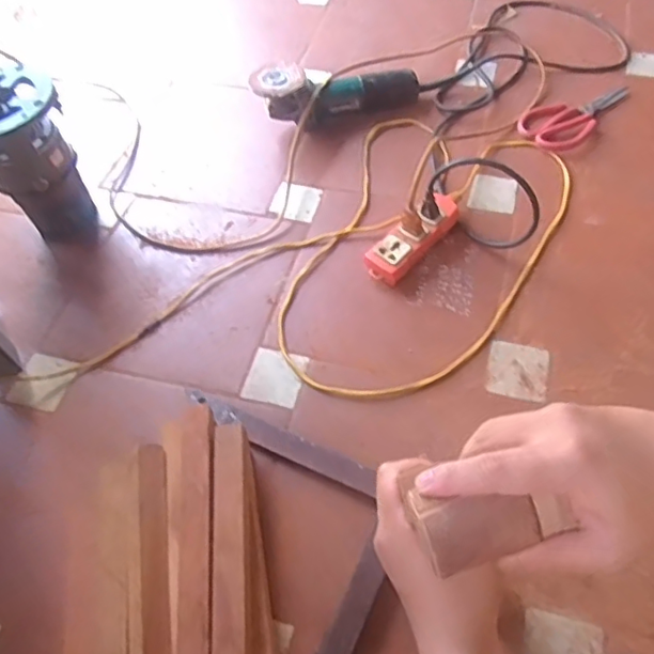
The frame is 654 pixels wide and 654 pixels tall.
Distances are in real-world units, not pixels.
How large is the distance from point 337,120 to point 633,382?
25.35 inches

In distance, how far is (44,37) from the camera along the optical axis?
1.34 m

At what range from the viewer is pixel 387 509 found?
0.41 m

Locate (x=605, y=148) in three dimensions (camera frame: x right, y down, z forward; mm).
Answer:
(468, -301, 997)

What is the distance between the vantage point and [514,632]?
2.127 ft

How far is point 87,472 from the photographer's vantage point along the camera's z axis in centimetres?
77.9

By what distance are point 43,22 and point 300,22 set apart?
604 millimetres

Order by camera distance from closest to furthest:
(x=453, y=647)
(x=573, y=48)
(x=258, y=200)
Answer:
(x=453, y=647)
(x=258, y=200)
(x=573, y=48)

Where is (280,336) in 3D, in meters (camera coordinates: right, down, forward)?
(-0.063, 0.010, 0.870)

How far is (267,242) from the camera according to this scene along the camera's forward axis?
963 millimetres

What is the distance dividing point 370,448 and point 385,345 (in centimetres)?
14.7

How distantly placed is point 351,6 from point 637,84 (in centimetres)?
62.9

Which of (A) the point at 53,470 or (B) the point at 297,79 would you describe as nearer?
(A) the point at 53,470

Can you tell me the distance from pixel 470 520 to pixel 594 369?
0.53 meters

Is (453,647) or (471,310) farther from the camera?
(471,310)

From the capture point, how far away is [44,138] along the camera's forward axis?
87.8 centimetres

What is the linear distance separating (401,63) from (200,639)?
0.98 meters

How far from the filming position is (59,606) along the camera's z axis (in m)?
0.70

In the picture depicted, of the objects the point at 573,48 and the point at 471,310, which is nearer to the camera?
the point at 471,310

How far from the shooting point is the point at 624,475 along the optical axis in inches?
12.65

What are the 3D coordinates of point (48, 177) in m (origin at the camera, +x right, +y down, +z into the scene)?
(-0.386, -0.210, 0.870)

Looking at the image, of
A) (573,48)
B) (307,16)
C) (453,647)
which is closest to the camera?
(453,647)

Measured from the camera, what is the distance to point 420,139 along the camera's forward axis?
1037 mm
